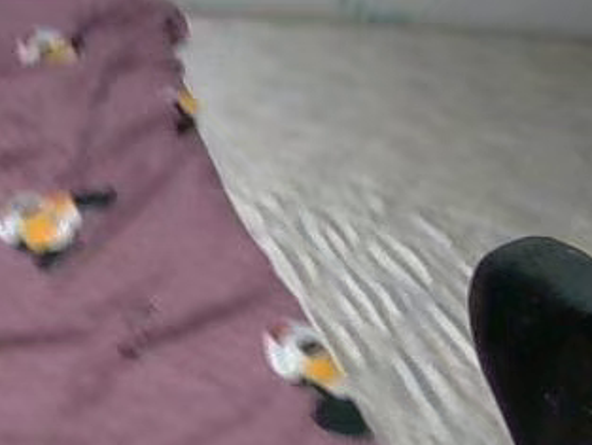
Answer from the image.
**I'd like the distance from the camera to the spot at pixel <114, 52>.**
I'd say 43.5 in.

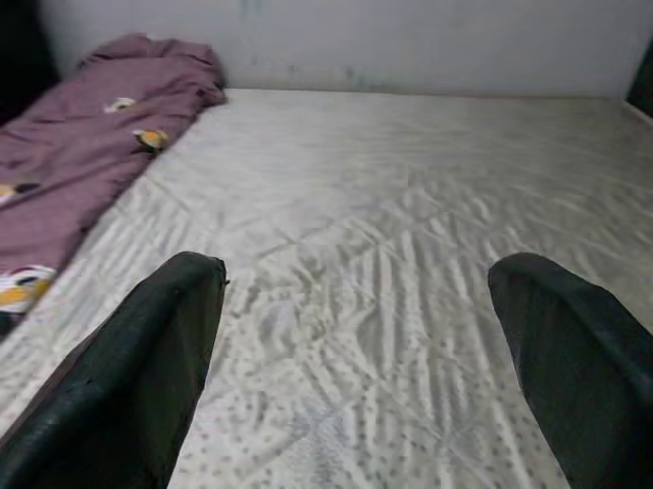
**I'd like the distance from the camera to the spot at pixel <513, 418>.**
I'd say 17.9 in.

